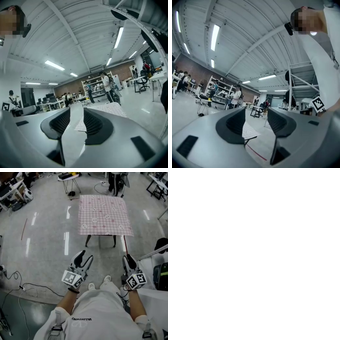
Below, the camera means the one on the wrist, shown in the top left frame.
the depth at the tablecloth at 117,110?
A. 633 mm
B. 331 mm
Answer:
A. 633 mm
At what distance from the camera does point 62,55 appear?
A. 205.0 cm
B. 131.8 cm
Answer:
A. 205.0 cm
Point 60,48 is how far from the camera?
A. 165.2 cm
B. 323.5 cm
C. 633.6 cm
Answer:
A. 165.2 cm
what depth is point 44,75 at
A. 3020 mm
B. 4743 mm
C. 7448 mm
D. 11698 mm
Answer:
A. 3020 mm
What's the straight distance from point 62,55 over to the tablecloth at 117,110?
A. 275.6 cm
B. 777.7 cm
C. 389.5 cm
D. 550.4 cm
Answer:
A. 275.6 cm
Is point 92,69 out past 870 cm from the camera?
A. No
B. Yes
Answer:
A. No
